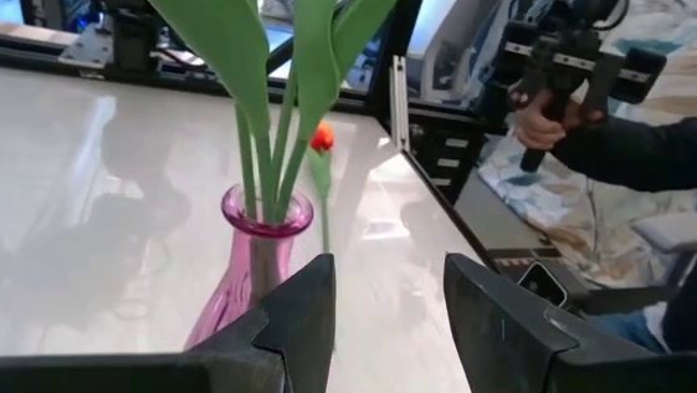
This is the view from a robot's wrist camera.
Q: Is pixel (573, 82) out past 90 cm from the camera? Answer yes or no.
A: No.
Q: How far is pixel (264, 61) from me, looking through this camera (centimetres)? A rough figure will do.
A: 11 cm.
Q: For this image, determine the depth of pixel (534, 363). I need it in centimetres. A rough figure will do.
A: 6 cm.
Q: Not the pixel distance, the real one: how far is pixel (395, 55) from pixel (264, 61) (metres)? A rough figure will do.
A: 0.57 m.
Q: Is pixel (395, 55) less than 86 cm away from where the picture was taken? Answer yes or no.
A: Yes.
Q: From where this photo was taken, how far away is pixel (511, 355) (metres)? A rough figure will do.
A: 0.07 m.
